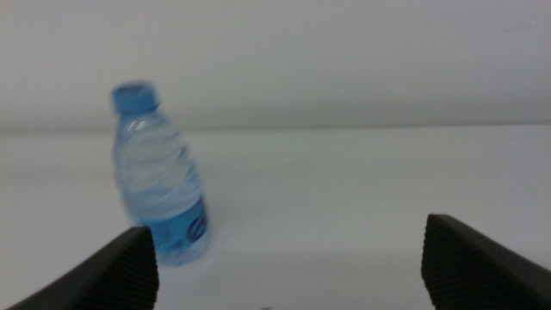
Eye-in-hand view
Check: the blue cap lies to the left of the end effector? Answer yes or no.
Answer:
yes
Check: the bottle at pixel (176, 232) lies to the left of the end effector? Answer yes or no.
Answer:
yes
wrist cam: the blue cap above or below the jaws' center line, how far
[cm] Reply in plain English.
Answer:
The vertical component of the blue cap's offset from the gripper axis, in the wrist image, is 1.3 cm up.
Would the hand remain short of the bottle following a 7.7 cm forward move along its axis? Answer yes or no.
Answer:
yes
